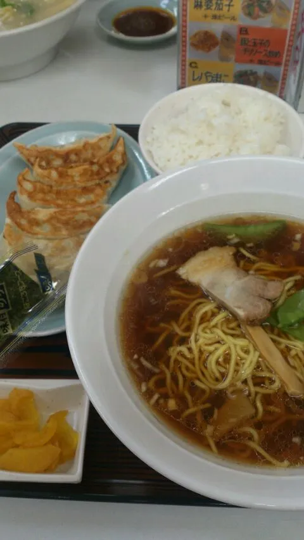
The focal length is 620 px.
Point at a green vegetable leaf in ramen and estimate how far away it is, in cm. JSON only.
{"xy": [247, 230], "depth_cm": 41.5}
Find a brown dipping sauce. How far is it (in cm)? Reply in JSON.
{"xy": [144, 21], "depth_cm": 62.1}
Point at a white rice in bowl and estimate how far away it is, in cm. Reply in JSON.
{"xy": [216, 129], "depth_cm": 48.1}
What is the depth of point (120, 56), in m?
0.617
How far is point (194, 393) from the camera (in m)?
0.368
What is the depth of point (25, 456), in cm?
35.1
